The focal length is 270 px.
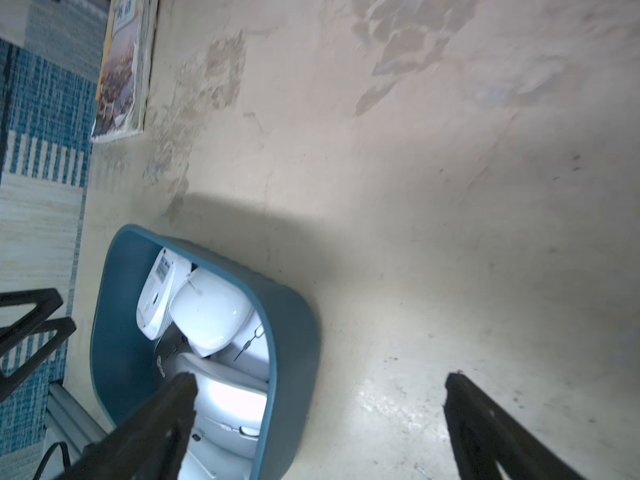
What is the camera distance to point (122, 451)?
0.207ft

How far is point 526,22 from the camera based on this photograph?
0.498ft

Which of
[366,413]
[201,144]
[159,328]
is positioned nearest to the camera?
[366,413]

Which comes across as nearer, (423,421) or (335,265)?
(423,421)

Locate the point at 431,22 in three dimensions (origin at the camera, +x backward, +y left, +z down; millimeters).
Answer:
(-181, -76, -137)

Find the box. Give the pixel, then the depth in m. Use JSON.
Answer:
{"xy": [294, 333], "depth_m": 0.172}

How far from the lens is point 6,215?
0.469 meters

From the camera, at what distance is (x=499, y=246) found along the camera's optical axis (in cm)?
15.1

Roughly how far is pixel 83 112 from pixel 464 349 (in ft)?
2.466

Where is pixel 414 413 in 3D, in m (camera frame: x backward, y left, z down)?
(-0.168, -0.058, 0.100)

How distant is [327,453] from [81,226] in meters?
0.638

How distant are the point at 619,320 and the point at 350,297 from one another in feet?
0.449

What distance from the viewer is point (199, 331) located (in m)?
0.207

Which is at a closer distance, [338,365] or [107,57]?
[338,365]

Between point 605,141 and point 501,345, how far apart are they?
0.107 meters

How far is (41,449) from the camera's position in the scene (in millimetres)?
528

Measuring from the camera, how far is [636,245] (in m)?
0.123

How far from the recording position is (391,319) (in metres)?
0.180
